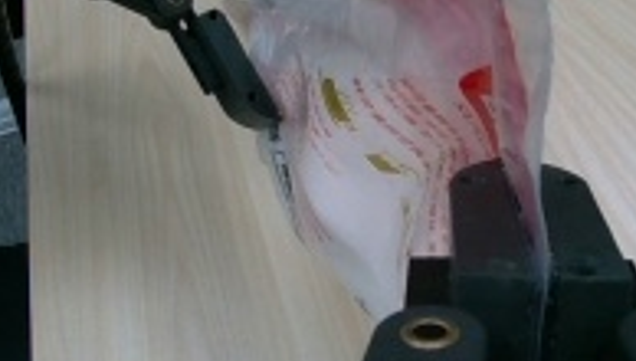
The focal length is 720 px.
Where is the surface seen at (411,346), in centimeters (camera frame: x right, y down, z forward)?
(0.9, 1.6, 6.8)

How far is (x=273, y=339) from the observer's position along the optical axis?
1.000 feet

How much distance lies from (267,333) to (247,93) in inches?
4.74

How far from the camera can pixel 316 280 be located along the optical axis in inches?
12.52

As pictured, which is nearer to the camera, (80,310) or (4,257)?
(80,310)

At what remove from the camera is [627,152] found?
0.32 meters

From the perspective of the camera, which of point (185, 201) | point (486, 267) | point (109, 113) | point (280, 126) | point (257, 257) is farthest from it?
point (109, 113)

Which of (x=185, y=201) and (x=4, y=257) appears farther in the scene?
(x=4, y=257)

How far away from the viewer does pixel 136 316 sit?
329 millimetres

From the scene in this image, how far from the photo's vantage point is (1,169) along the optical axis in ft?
4.34

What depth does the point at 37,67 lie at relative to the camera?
462 millimetres

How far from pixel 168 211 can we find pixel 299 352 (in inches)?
4.20

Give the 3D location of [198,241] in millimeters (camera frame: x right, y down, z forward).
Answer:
(-54, 28, 348)

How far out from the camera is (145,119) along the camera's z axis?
41.0 cm

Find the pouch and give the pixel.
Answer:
[414, 113]

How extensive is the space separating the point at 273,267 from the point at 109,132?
13.8cm

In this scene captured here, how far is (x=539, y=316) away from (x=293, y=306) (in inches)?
9.47

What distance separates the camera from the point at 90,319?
334 millimetres
